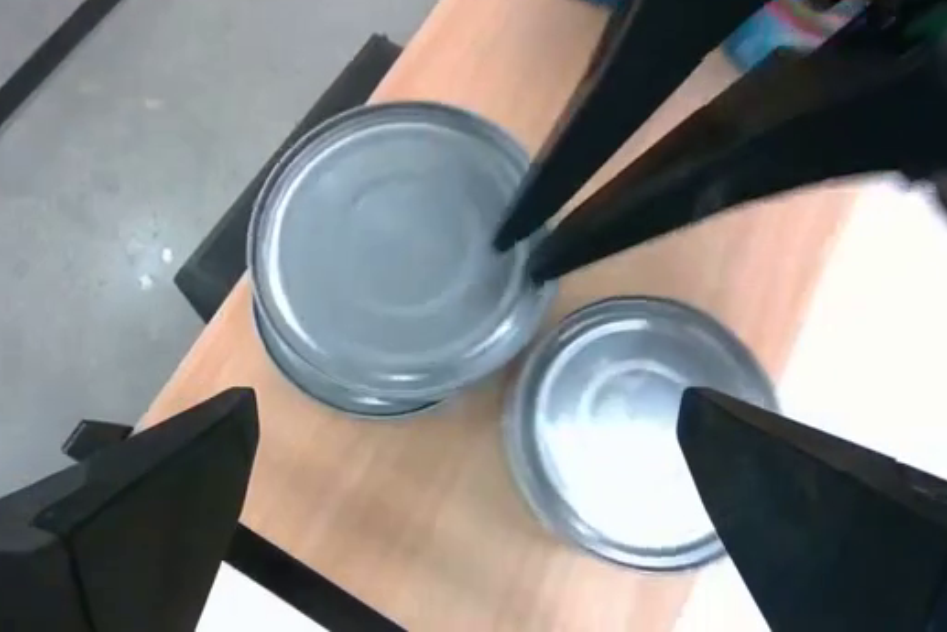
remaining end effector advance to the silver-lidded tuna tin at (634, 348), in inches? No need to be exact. About 3in
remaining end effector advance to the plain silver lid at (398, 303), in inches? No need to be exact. About 2in
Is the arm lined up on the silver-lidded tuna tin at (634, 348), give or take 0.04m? No
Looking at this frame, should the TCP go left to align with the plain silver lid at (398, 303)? Yes
